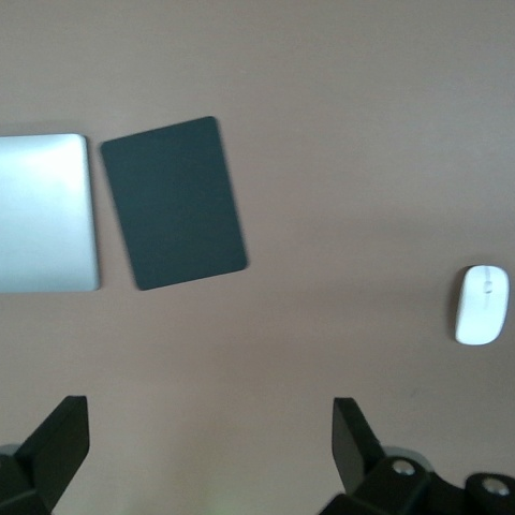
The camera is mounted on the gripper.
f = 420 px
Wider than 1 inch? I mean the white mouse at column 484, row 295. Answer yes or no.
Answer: yes
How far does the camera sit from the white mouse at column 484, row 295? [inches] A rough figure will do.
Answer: Looks like 22 inches.
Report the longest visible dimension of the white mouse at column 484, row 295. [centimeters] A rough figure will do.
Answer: Estimated 11 centimeters.
